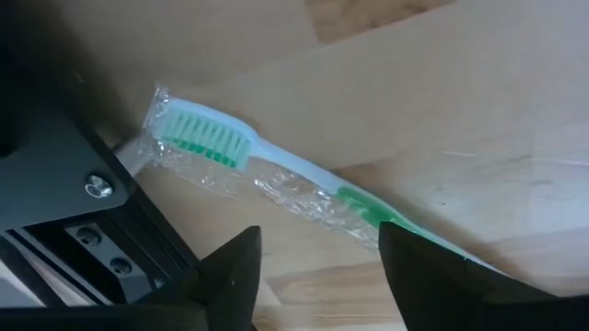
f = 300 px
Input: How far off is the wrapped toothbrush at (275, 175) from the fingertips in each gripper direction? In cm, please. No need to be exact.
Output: left 2 centimeters / up 1 centimeter / forward 1 centimeter
